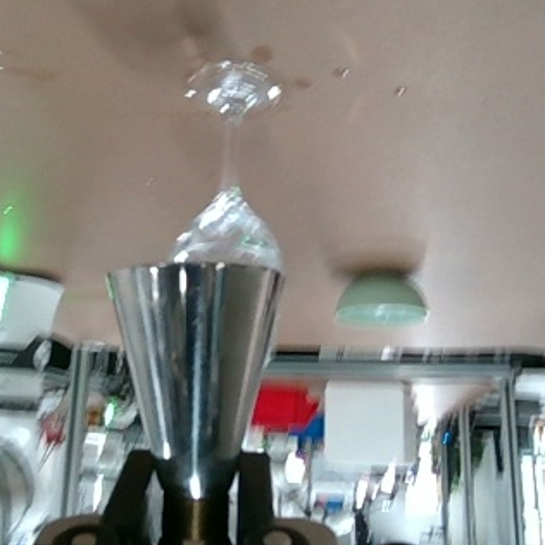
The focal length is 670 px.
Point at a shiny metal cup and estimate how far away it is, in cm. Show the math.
Pixel: (195, 323)
Endpoints: (194, 264), (194, 499)
Size in the image = 499 - 264 = 235 px
Actual size ≈ 4.9 cm
Distance = focal length * actual size / size in the image = 670 * 4.9 / 235 = 14.0 cm
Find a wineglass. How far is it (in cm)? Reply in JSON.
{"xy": [230, 90], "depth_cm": 48.6}
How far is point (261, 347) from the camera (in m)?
0.144
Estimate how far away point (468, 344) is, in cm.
151.8
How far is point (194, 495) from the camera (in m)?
0.138
